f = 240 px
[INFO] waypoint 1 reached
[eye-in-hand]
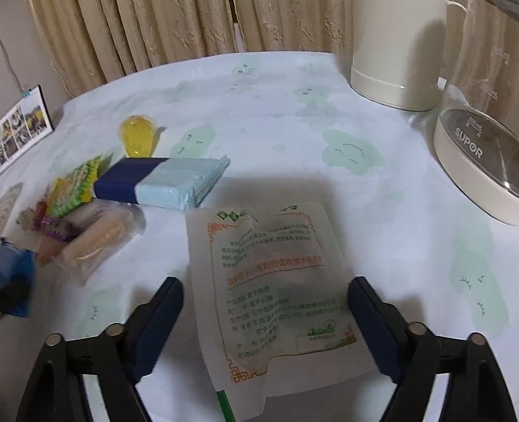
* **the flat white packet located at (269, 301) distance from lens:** 106 millimeters
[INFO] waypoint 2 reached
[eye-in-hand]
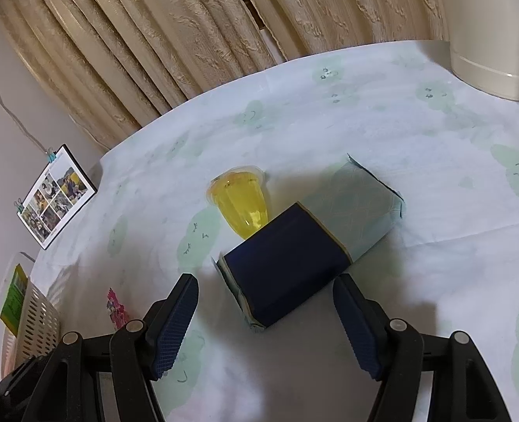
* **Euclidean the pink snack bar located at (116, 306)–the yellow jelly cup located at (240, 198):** 149 millimeters
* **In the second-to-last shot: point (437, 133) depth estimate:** 169 millimeters
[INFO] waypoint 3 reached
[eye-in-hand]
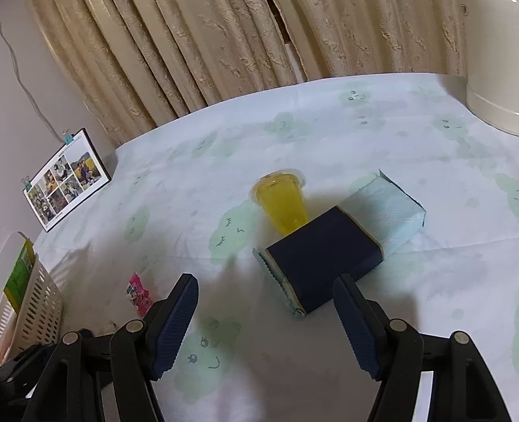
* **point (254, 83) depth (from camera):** 735 millimeters
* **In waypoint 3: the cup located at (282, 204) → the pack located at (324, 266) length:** 62 millimeters
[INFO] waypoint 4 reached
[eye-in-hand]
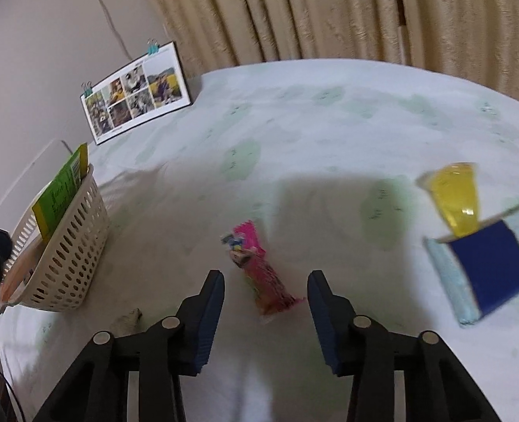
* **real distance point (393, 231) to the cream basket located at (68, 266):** 250 millimeters
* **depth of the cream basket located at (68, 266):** 145 millimeters
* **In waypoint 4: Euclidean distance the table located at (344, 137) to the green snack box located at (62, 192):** 264 millimeters
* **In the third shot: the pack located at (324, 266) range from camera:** 136 millimeters
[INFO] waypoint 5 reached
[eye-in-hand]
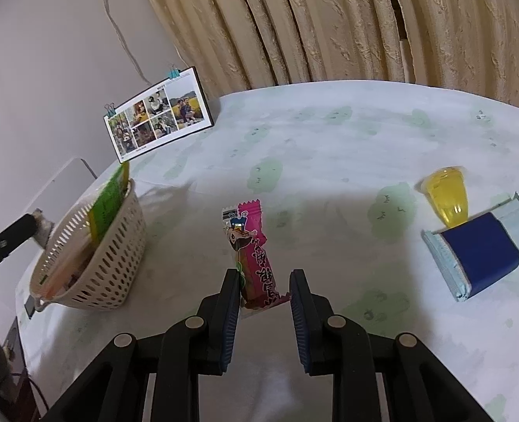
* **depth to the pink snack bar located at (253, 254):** 126 millimeters
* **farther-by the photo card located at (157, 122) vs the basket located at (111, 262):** 316 millimeters
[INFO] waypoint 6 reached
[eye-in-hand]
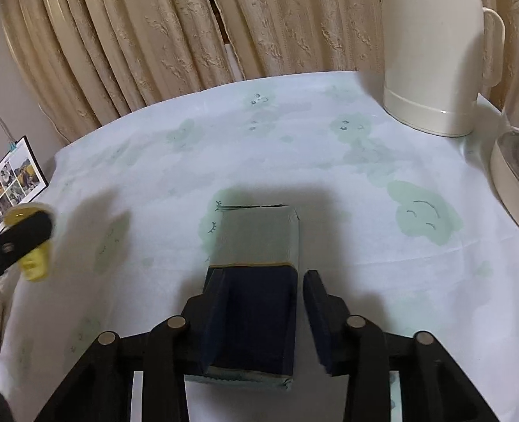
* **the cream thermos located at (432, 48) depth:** 138 millimeters
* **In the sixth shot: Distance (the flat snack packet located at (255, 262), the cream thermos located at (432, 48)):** 241 millimeters
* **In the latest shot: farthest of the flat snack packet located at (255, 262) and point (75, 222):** point (75, 222)
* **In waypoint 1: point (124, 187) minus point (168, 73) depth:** -213 millimeters
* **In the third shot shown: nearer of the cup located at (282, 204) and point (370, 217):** point (370, 217)
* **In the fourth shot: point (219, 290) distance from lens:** 107 millimeters
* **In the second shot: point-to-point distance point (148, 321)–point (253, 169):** 169 millimeters
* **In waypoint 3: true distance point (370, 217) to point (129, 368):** 155 millimeters
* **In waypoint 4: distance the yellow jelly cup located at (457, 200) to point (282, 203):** 135 millimeters
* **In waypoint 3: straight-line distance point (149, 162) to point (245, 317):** 380 millimeters
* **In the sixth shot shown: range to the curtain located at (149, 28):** 607 millimeters
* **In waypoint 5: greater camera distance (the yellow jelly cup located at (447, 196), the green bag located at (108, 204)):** the green bag
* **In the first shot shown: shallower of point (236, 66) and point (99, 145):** point (99, 145)
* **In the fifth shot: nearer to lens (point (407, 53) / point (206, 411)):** point (206, 411)
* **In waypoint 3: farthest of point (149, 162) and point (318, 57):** point (318, 57)
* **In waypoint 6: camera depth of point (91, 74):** 665 millimeters
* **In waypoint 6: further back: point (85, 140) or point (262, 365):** point (85, 140)
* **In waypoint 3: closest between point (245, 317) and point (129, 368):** point (129, 368)
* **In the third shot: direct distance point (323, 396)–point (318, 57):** 867 millimeters
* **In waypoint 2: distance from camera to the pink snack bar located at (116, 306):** 175 millimeters
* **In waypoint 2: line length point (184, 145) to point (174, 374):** 299 millimeters
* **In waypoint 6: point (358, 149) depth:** 204 millimeters
